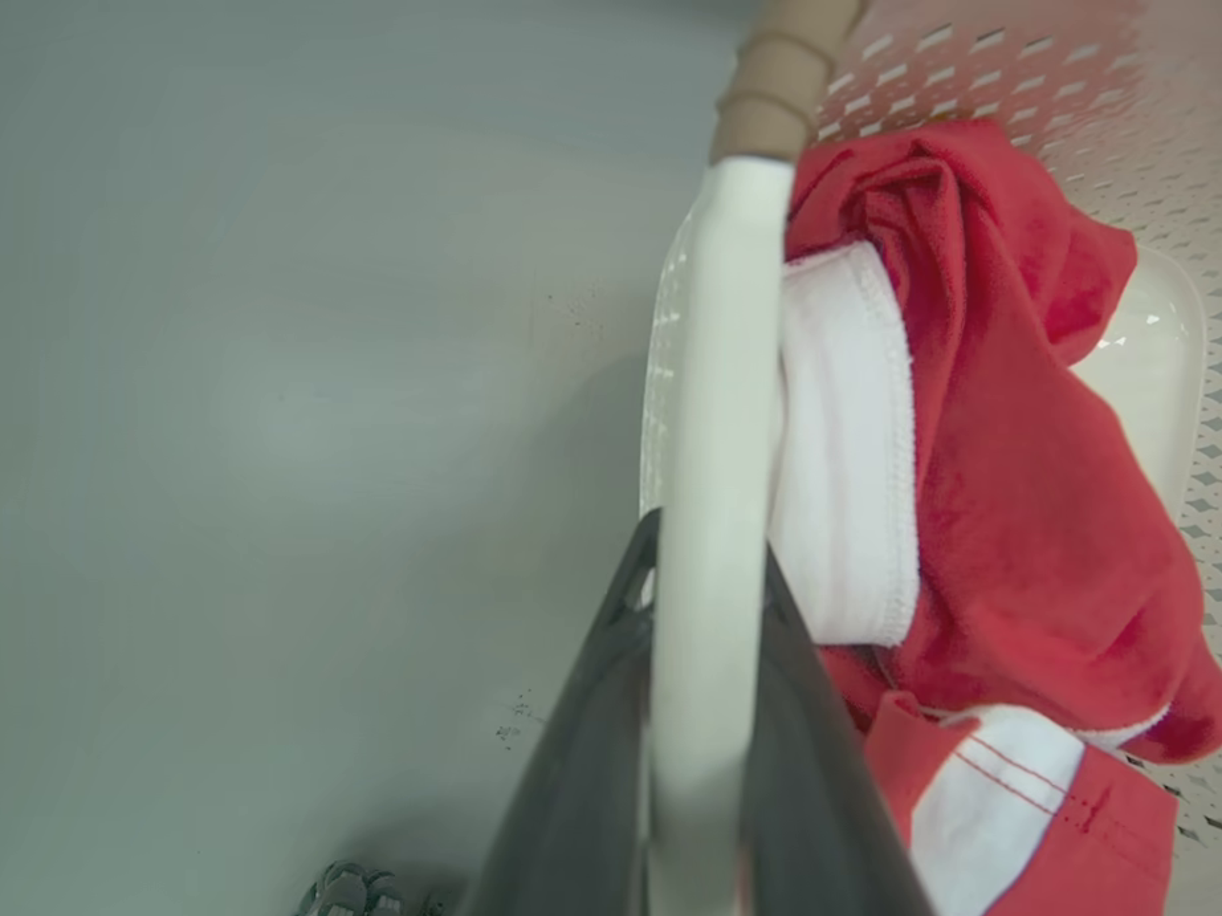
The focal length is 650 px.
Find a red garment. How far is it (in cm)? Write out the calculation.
Pixel: (1059, 607)
Edge pixels: (906, 131), (1040, 713)
Span in the image = √((1040 − 906)² + (713 − 131)²) = 597 px
Actual span ≈ 12.4 cm
Distance = focal length × actual span ÷ span in the image = 650 × 12.4 ÷ 597 = 13.5 cm
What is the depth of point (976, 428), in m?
0.133
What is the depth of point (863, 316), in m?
0.127
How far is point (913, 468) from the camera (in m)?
0.129
